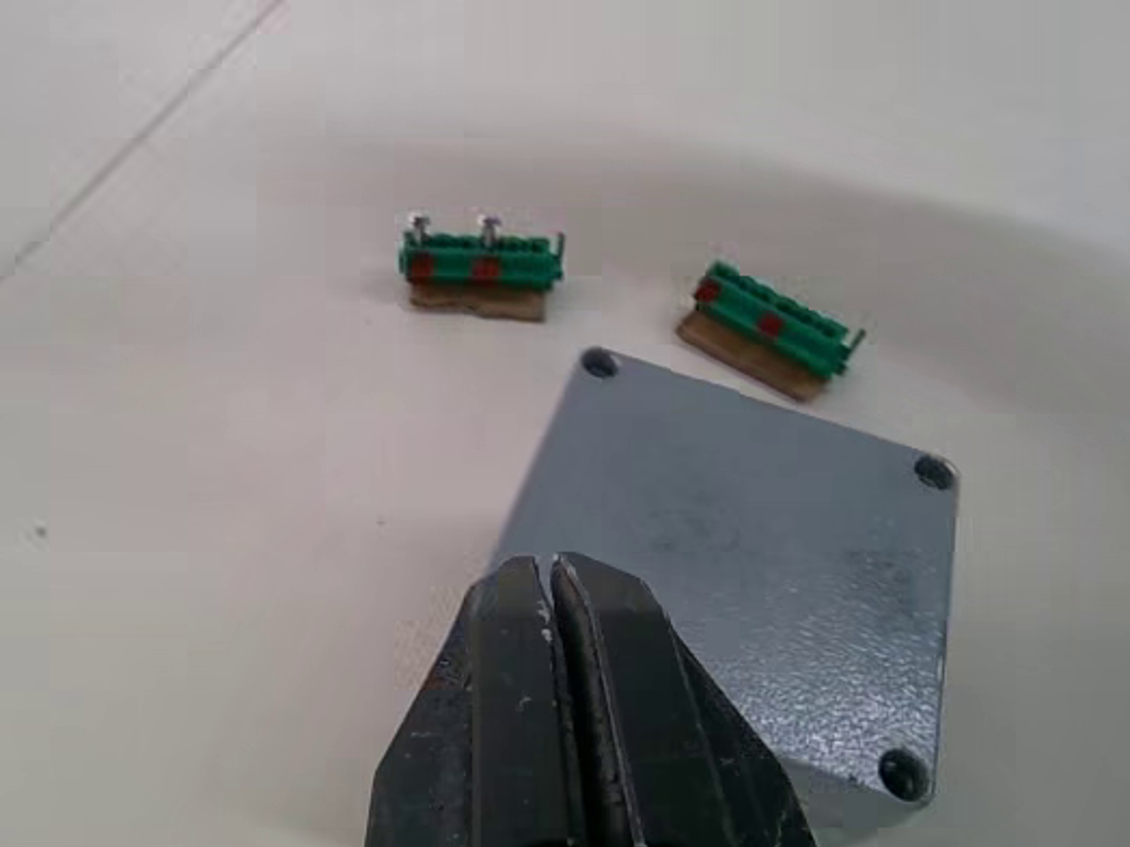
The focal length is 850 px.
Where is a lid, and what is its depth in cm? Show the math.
Location: (745, 539)
Opposite edges: (506, 528), (943, 671)
Span in the image = √((943 − 506)² + (671 − 528)²) = 460 px
Actual span ≈ 7.3 cm
Distance = focal length × actual span ÷ span in the image = 850 × 7.3 ÷ 460 = 13.5 cm
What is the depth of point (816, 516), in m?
0.139
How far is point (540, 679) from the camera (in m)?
0.069
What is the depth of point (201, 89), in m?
0.293
